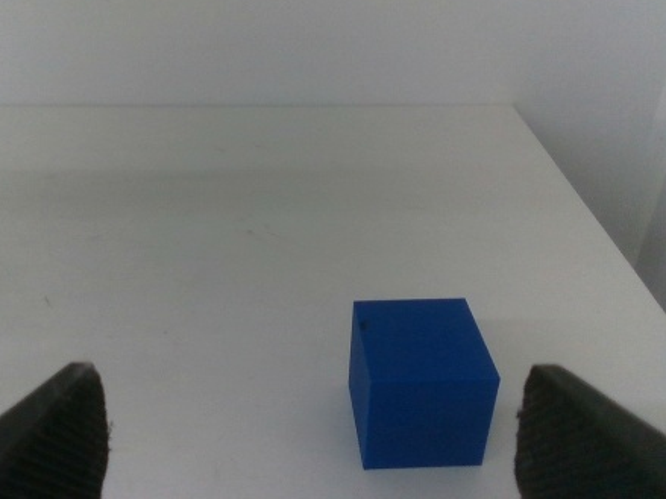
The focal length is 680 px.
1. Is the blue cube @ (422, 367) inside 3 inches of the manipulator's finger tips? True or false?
false
